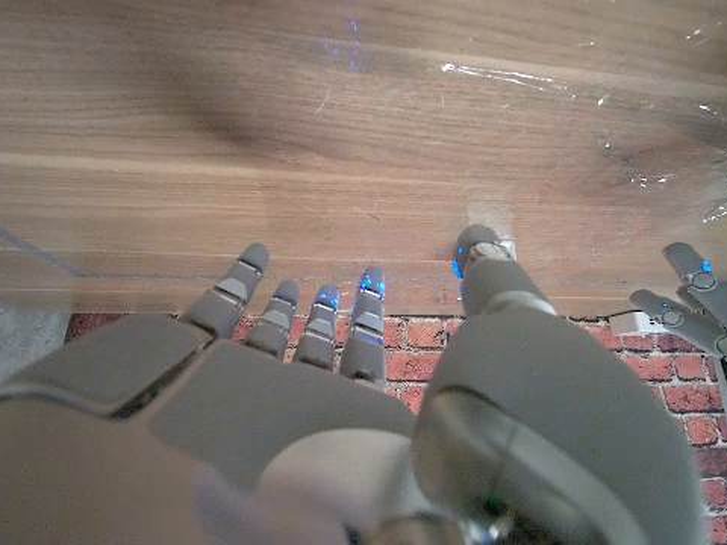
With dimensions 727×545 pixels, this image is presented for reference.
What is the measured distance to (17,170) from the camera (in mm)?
233

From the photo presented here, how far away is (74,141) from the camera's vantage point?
0.691 ft

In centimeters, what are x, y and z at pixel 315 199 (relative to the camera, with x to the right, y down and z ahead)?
(-4.2, -5.9, 29.3)

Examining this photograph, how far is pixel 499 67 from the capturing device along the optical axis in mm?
184

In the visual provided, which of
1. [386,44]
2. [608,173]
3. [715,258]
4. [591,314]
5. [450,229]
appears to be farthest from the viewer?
[591,314]

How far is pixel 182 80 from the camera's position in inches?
6.93

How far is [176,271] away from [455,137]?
1.290 feet

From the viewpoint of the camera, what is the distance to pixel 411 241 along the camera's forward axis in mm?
390

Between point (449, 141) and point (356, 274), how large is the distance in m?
0.279

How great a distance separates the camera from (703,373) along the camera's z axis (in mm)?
919

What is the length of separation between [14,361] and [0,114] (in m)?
0.658

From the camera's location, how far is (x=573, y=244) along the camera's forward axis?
0.422 metres

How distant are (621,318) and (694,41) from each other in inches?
32.99

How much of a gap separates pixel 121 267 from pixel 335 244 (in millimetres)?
287

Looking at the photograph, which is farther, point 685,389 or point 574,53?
point 685,389

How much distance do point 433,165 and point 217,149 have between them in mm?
156

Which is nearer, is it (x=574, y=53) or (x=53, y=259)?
(x=574, y=53)

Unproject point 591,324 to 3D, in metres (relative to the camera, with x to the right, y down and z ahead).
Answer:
(0.574, 0.124, 0.890)

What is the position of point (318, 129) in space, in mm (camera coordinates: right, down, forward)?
(-29, -84, 217)

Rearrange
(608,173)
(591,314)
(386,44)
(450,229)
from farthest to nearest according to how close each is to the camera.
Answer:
(591,314) > (450,229) > (608,173) > (386,44)

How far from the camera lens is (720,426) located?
88.8 centimetres

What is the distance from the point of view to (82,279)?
0.459 meters

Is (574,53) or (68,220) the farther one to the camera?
(68,220)
